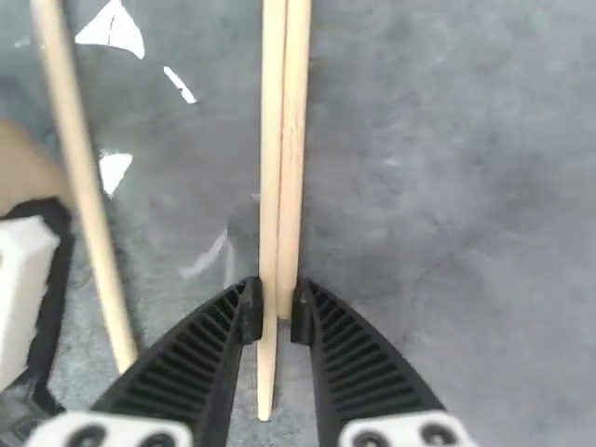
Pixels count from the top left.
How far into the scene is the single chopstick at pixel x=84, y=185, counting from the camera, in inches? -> Approx. 4.7 in
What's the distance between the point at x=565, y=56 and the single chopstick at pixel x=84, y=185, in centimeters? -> Approx. 13.3 cm
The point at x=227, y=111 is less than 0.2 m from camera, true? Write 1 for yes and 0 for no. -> 1
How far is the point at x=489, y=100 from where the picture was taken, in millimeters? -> Approx. 109 mm
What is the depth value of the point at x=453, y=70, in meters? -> Approx. 0.108 m
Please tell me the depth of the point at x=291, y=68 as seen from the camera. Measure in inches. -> Approx. 4.2 in
